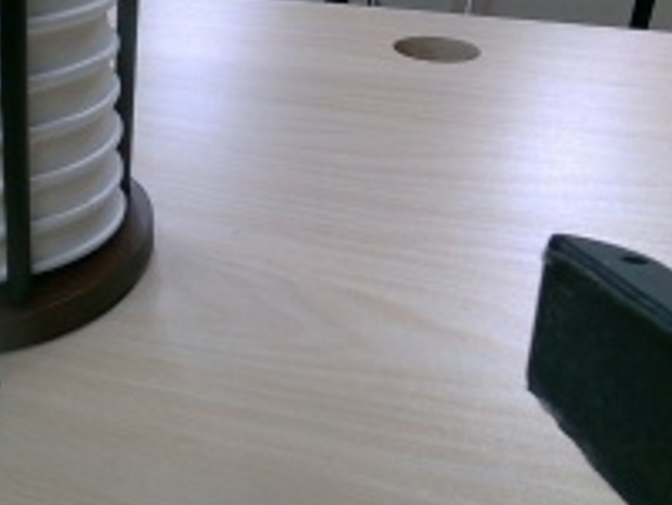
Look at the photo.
(1) Looking at this photo, what's the depth of the holder at x=45, y=282? Use a full sentence.
Solution: The depth of the holder at x=45, y=282 is 194 mm.
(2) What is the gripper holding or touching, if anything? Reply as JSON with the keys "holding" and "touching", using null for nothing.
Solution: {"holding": null, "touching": null}
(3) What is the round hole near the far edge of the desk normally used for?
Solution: It is normally used for passing cables through the desk.
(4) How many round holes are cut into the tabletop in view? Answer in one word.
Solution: One
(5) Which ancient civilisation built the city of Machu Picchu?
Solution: The Inca
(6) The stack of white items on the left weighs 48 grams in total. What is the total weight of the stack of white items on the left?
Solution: The stack of white items weighs 48 grams in total.
